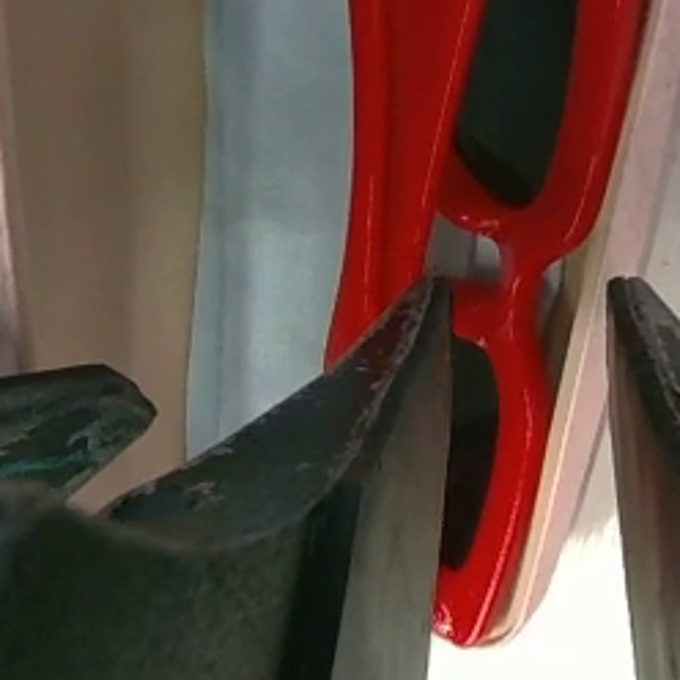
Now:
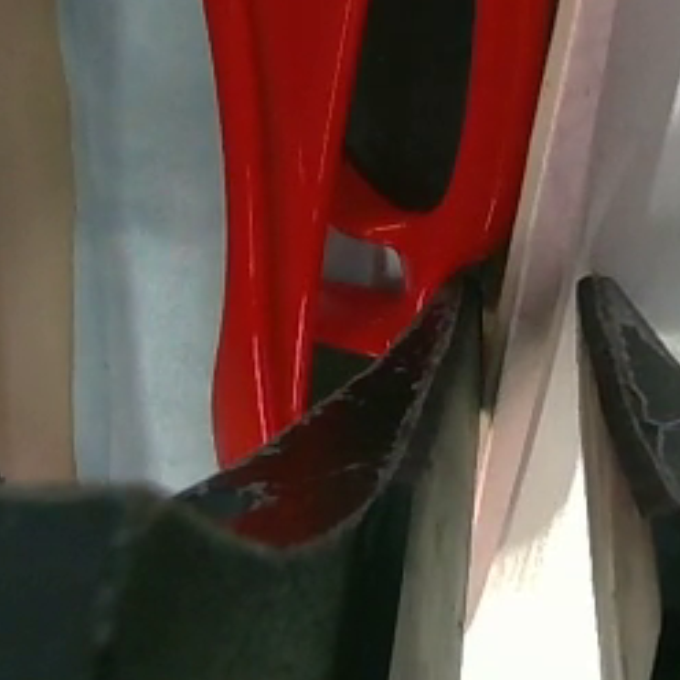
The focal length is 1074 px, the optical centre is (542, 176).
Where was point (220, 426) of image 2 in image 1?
hidden
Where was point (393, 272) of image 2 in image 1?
[486, 263]
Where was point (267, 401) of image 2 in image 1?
hidden
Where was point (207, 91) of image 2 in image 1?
[330, 90]
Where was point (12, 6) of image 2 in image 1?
[173, 10]
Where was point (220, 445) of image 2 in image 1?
hidden
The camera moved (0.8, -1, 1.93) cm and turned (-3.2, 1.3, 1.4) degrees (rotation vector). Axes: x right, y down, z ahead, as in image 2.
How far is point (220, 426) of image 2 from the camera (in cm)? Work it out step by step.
In image 1: hidden, so can't triangulate
Depth by eye ≈ 14.8 cm
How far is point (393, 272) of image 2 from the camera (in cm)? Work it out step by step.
In image 1: (486, 263)
Lens distortion: small
Corrected for the turn = (486, 263) rotated by (3.2, -1.3, -1.4) degrees = (463, 205)
Parallax in x = 463 − 393 = 70 px
Pixels from centre = 463 − 542 = -79 px
Depth = (focal length × move right − pixels from centre × move ahead) ÷ parallax = (1074 × 0.8 − (-79) × 1.93) ÷ 70 = (859.2 − (-152.47)) ÷ 70 = 1011.67 ÷ 70 = 14.5 cm
